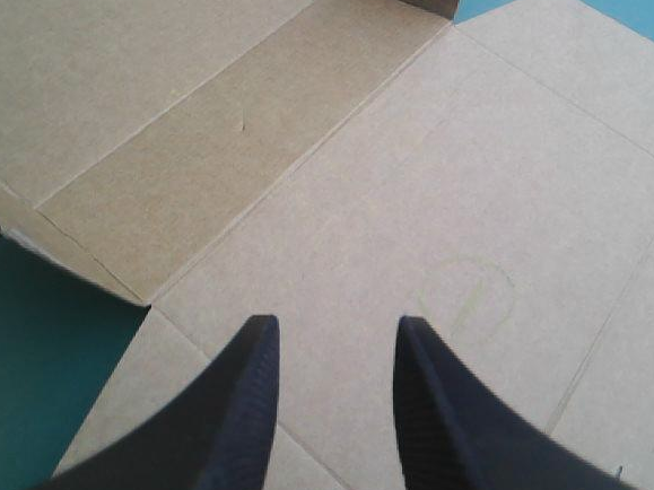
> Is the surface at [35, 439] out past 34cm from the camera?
No
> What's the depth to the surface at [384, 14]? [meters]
It's roughly 0.409m from the lens.
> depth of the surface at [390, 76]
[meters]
0.380m, roughly.
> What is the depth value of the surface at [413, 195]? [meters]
That's 0.334m.
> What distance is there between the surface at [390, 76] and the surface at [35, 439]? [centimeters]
About 29.6cm.
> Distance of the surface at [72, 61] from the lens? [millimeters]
Maybe 380mm.
